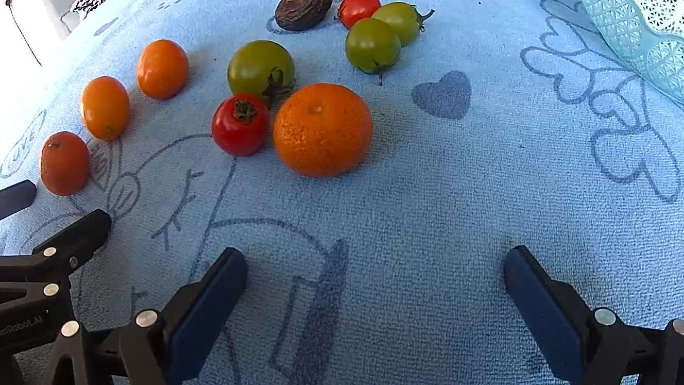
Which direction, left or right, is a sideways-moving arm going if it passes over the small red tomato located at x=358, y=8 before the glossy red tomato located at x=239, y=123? Left
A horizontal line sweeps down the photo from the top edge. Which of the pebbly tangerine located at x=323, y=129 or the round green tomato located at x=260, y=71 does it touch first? The round green tomato
